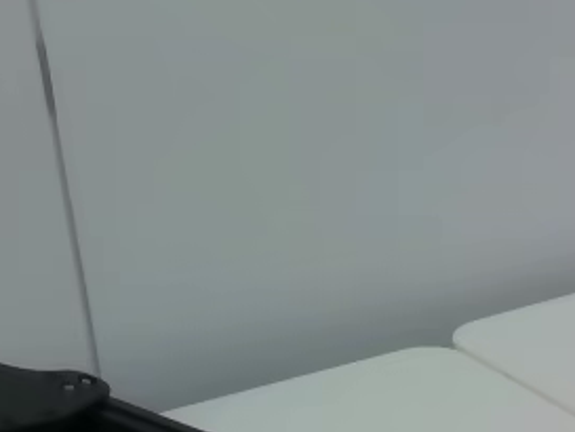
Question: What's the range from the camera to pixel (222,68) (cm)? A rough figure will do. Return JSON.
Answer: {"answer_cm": 79}

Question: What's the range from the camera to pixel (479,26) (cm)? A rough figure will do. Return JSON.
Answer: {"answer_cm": 84}

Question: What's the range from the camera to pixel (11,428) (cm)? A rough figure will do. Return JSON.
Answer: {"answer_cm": 36}

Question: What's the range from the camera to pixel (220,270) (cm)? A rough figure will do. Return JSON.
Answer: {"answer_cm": 82}

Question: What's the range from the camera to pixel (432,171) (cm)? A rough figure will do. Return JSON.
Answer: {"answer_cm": 86}

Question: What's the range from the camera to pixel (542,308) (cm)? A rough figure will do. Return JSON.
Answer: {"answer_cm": 86}

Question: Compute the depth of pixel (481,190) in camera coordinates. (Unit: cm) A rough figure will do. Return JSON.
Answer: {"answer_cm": 87}

